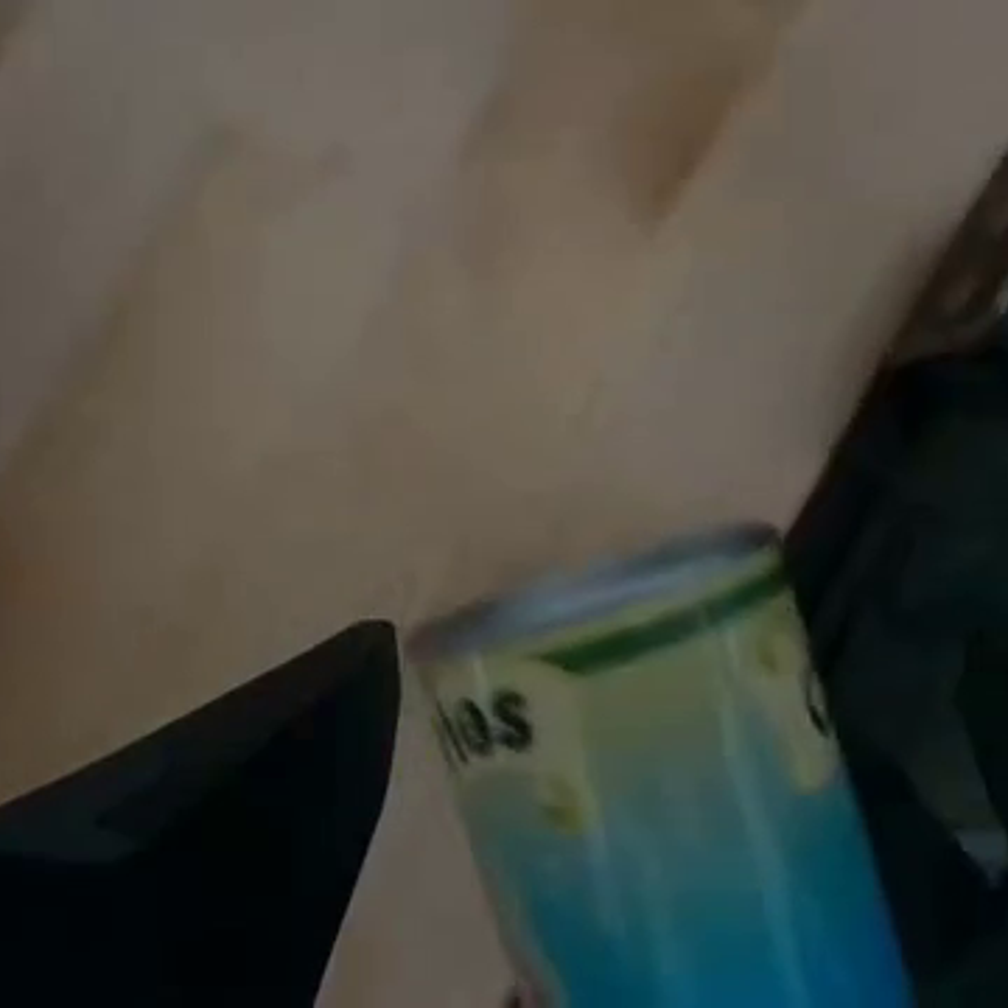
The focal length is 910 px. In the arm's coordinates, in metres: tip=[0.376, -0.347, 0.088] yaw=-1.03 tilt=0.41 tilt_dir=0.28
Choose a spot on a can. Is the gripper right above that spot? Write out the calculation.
Can: at (620, 681)
Where the gripper would land: (651, 644)
Offset right in the picture: about -0.006 m
Offset up in the picture: about -0.006 m
Picture right, in the arm's axes = (cos(yaw), sin(yaw)) = (cos(-1.03), sin(-1.03)) = (0.515, -0.857)
Picture up, in the arm's axes = (-sin(yaw), cos(yaw)) = (0.857, 0.515)
Move = offset right * picture right + offset up * picture up = -0.006 * (0.515, -0.857) + (-0.006) * (0.857, 0.515) = (-0.008, 0.002) m
New position = tip + move = (0.376, -0.347) + (-0.008, 0.002) = (0.368, -0.345) m
Length of the move = sqrt((-0.008)^2 + 0.002^2) = 0.008 m
Lined up (within 0.02 m)? 0.008 < 0.02, so yes
